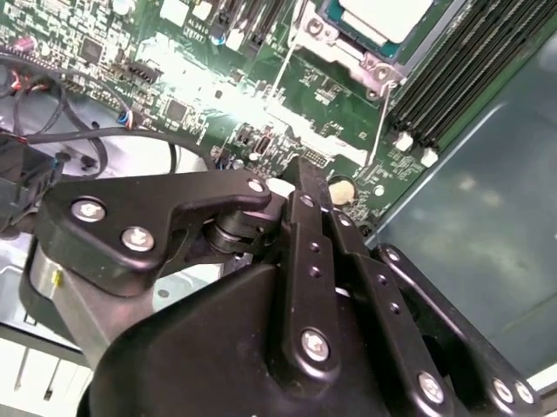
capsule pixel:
not found
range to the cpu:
7.2 inches
